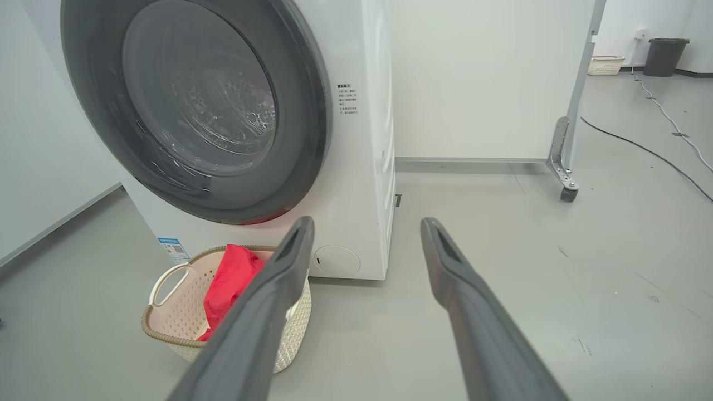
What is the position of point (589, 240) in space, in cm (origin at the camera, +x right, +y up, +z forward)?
(64.3, -5.9, 72.5)

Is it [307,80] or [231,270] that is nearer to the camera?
[307,80]

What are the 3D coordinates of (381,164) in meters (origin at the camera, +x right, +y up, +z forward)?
(0.049, 0.106, 0.526)

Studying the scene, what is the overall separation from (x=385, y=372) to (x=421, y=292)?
20.8 centimetres

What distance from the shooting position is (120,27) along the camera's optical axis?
412 millimetres

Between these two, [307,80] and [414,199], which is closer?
[307,80]

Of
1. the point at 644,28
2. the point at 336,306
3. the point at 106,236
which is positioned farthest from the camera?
the point at 644,28

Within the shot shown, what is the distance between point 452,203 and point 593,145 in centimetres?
84.2

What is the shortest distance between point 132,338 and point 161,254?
31.5cm

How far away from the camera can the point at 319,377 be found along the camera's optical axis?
19.90 inches

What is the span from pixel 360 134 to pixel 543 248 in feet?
2.001

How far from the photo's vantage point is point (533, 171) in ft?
3.483

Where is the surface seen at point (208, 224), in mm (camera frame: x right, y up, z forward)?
(-336, -11, 620)

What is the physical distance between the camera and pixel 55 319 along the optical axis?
667 mm

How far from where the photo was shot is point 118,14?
393 millimetres

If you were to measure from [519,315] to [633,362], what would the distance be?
19.9cm

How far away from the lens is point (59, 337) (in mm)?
622

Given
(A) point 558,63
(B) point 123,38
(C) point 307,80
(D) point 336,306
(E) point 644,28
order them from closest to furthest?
(C) point 307,80, (B) point 123,38, (D) point 336,306, (A) point 558,63, (E) point 644,28

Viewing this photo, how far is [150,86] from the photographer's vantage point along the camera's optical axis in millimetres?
492

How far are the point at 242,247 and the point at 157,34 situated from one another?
1.299 ft

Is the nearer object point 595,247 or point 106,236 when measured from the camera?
point 595,247

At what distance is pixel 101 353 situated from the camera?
0.578 m

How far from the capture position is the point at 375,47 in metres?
0.428
